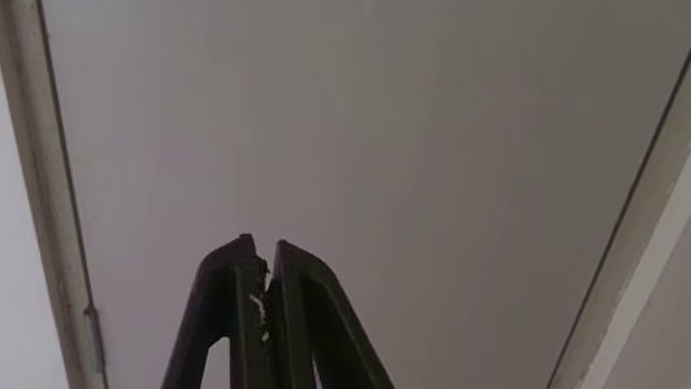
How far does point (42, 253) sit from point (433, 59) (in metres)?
0.420

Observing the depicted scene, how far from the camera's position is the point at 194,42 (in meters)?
0.741

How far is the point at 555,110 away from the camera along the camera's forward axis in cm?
78.1

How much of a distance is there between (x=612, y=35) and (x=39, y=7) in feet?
1.497

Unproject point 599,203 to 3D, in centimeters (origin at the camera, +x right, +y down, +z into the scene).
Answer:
(22.4, 1.2, 84.1)

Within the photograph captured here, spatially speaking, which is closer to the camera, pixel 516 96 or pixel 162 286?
pixel 516 96

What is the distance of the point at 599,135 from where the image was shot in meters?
0.796

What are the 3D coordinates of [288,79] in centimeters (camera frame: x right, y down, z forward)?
(-5.0, -9.6, 76.2)

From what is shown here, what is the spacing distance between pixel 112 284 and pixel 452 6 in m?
0.451

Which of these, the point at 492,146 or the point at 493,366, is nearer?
the point at 492,146

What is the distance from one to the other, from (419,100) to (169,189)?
0.809 ft

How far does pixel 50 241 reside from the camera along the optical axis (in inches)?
34.07

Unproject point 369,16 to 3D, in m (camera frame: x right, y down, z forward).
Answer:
(0.016, -0.138, 0.728)

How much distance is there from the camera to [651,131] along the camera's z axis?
31.29 inches

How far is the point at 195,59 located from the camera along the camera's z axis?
750 millimetres

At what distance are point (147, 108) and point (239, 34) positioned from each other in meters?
0.113

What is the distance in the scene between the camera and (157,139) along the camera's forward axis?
80.1cm

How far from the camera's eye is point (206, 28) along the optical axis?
28.82 inches

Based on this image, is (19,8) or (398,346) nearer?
(19,8)

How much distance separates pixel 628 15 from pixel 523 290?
0.965 feet

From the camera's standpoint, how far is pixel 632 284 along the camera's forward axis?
886mm
